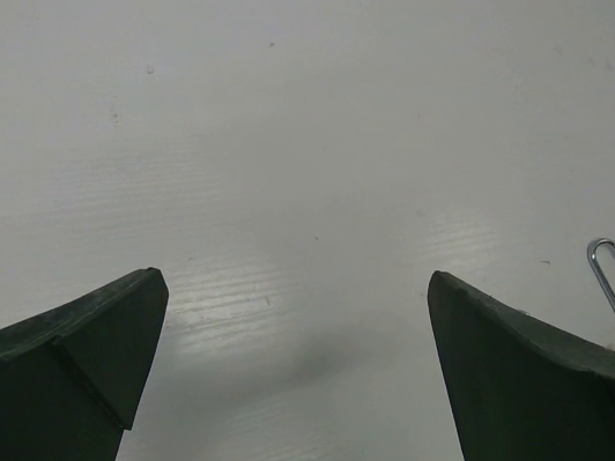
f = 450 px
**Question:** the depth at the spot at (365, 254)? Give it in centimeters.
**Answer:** 26.2cm.

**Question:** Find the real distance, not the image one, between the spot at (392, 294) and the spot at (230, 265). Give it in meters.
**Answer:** 0.093m.

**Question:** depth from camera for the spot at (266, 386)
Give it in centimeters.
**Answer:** 23.1cm.

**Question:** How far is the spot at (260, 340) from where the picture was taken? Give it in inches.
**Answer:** 9.3in.

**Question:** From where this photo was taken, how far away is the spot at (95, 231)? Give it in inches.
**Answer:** 9.1in.

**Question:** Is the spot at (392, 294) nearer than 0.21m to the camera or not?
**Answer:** No.

